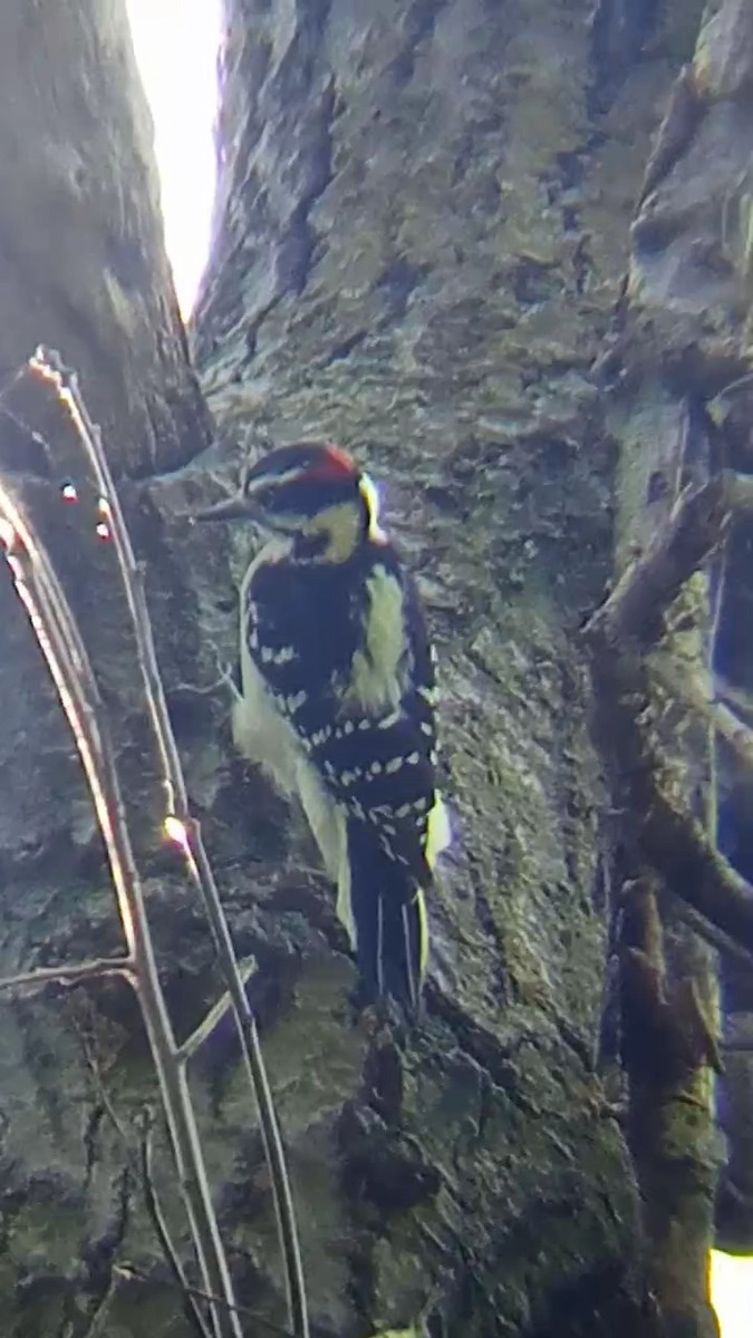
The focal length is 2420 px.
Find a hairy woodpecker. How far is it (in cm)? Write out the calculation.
Pixel: (345, 698)
Edges: (292, 446), (408, 1008)
Size in the image = √((408 - 292)² + (1008 - 446)²) = 574 px
Physical size ≈ 20.5 cm
Depth = focal length · physical size / size in the image = 2420 · 20.5 / 574 = 86.4 cm
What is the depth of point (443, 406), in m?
0.93
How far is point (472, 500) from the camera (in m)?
0.92
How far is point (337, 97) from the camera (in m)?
0.99
